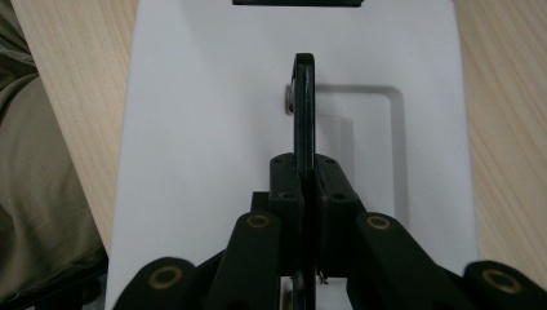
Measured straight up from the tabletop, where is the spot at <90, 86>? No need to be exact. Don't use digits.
zero millimetres

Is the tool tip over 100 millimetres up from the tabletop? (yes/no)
no

